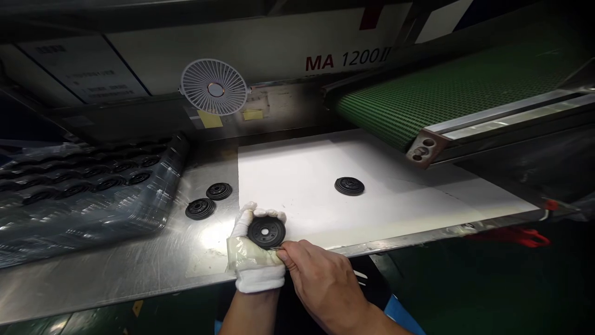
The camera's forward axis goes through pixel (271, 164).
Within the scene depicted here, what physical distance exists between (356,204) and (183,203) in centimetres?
42.4

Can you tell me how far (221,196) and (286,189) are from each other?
16.3 cm

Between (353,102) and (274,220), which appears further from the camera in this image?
(353,102)

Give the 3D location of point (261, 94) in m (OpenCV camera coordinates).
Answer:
(-0.035, -0.316, 0.493)

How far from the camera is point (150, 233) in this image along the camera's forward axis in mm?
299

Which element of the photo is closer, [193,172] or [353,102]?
[353,102]

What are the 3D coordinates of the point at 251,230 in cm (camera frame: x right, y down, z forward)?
(-3.4, 14.2, 24.2)

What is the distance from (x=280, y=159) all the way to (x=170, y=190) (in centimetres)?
32.3

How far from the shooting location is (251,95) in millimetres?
494

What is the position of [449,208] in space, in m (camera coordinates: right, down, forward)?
(0.352, 0.114, 0.288)

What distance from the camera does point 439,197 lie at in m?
0.310

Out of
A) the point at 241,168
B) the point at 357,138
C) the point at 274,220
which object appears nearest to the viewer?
the point at 274,220

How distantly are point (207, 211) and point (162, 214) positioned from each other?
0.101m

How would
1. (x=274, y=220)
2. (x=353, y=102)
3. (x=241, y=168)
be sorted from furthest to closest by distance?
(x=241, y=168) > (x=353, y=102) > (x=274, y=220)

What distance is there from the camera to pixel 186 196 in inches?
17.06

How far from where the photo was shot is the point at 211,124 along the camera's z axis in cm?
54.7

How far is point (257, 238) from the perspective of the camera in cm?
23.3

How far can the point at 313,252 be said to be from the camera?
199mm

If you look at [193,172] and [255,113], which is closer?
[193,172]

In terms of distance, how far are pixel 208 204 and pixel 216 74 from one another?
0.388 meters

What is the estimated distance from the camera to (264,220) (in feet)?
0.840

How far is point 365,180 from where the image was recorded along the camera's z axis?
14.48 inches

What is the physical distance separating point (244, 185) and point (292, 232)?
0.185 m
